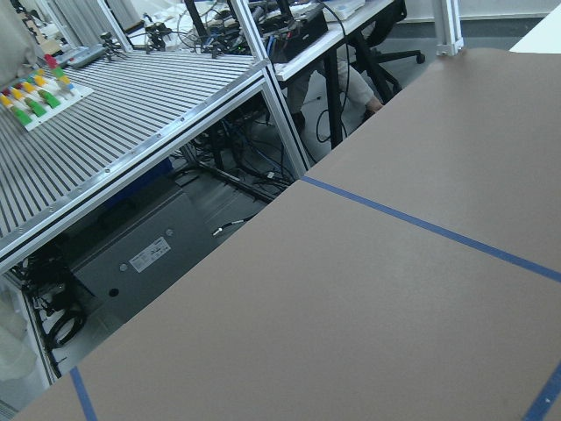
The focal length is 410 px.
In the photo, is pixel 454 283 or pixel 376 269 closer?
pixel 454 283

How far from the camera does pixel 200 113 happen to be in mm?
1134

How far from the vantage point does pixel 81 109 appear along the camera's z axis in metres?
1.55

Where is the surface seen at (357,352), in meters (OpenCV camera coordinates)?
(0.071, 0.130, 0.380)

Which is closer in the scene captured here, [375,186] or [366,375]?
[366,375]

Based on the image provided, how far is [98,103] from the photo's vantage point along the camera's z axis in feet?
5.02

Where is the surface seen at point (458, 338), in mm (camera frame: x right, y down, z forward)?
(155, 109, 355)

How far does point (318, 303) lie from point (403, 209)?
16.1 cm

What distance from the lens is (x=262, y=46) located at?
1.20 meters

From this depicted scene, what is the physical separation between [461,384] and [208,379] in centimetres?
23.9

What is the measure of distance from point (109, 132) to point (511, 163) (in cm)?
109.2

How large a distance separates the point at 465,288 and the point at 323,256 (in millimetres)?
159

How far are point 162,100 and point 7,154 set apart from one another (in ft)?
2.14

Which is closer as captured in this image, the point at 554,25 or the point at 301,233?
the point at 301,233

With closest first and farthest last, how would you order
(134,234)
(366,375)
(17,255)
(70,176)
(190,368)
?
(366,375), (190,368), (17,255), (70,176), (134,234)

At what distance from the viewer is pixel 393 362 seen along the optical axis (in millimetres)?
360

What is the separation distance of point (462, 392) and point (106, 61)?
2222 mm

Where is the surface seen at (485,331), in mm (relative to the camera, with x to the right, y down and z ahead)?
(176, 102, 352)

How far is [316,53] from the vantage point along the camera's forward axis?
1346mm

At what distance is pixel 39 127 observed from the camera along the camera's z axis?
156.5 centimetres

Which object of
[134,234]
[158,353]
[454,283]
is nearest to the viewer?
[454,283]

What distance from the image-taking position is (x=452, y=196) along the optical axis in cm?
48.3

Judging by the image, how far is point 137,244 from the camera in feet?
4.59
